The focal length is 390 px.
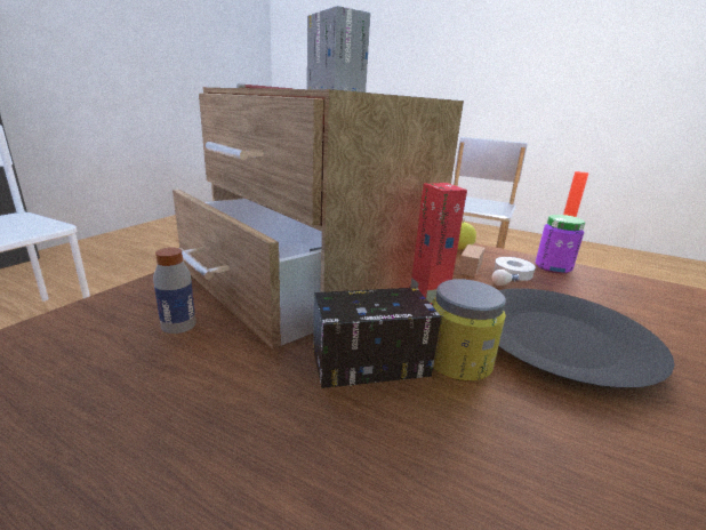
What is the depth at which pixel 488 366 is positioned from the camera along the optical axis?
17.00 inches

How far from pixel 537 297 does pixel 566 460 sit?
0.316m

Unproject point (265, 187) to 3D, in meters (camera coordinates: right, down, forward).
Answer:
(-0.114, -0.101, 0.501)

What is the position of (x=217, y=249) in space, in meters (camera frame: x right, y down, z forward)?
(-0.184, -0.021, 0.523)

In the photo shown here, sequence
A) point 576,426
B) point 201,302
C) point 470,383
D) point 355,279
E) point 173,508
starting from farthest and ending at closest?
point 201,302, point 355,279, point 470,383, point 576,426, point 173,508

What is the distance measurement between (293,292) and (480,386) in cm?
23.8

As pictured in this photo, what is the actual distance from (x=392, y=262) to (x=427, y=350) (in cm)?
15.7

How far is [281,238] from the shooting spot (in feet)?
2.528

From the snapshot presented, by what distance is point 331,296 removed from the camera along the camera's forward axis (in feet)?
1.439

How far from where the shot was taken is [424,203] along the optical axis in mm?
513

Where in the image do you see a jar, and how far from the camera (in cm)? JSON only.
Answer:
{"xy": [560, 243], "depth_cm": 72.7}

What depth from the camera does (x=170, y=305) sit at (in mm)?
478

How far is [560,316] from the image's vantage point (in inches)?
22.93

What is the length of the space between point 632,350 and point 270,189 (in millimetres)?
512

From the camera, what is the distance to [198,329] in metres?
0.505

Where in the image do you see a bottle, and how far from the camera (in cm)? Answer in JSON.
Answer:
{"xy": [174, 291], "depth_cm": 47.3}

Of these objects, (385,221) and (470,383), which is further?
(385,221)

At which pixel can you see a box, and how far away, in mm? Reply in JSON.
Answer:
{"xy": [438, 237], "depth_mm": 498}

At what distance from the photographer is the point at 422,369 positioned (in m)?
0.434
